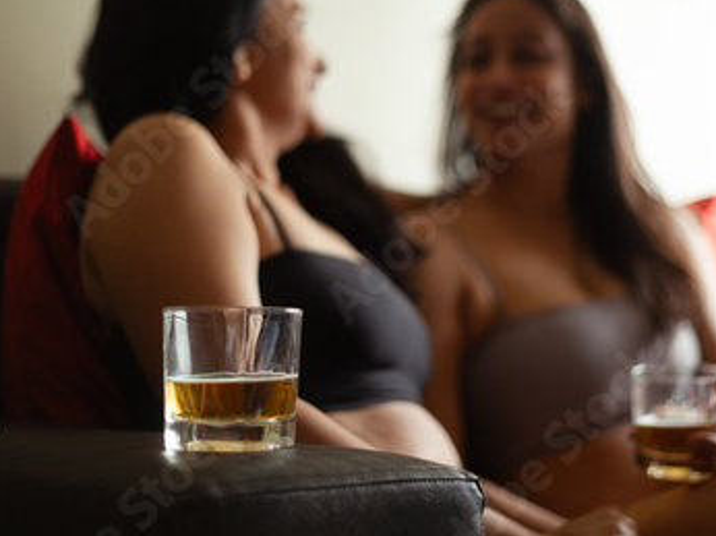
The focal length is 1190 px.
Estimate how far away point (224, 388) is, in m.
0.84
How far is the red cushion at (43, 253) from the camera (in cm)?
114.9
